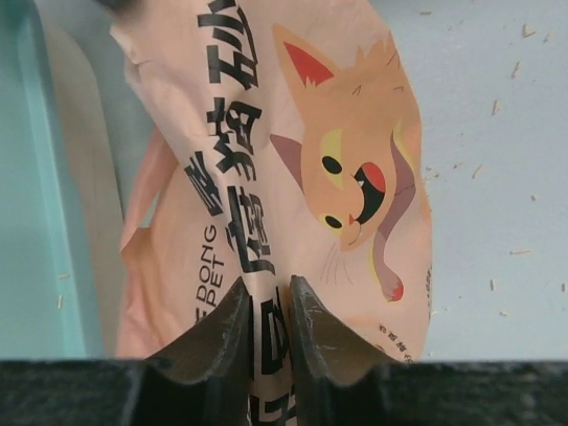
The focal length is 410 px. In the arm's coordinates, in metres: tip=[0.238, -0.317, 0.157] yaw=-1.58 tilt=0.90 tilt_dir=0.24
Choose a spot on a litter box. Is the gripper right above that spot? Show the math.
Litter box: pixel (16, 283)
Spot straight below the gripper: (335, 241)
Offset right in the image ≈ -0.156 m
Offset up in the image ≈ -0.016 m
Image right, in the arm's axes = (cos(yaw), sin(yaw)) = (cos(-1.58), sin(-1.58)) = (-0.009, -1.000)
Image up, in the arm's axes = (-sin(yaw), cos(yaw)) = (1.000, -0.009)
Move = offset right × image right + offset up × image up = -0.156 × (-0.009, -1.000) + (-0.016) × (1.000, -0.009) = (-0.015, 0.156) m
New position = tip + move = (0.238, -0.317) + (-0.015, 0.156) = (0.223, -0.161) m
Distance to move = √((-0.015)² + 0.156²) = 0.157 m
Lined up (within 0.02 m)? 0.157 ≥ 0.02, so no
